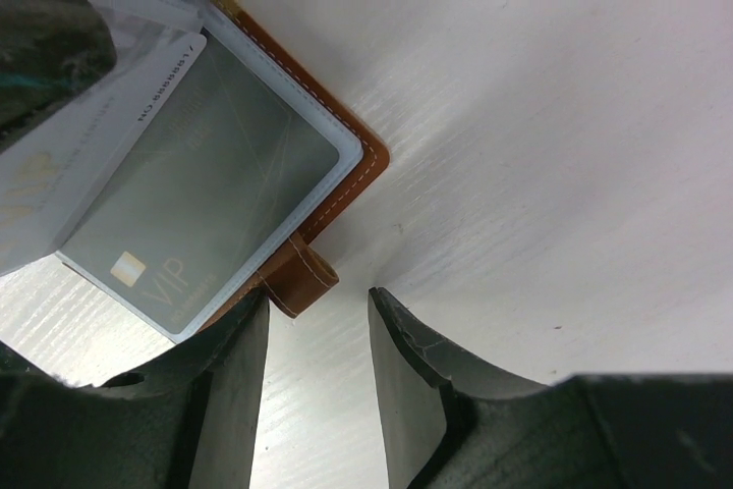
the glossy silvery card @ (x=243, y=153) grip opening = 2.0 inches
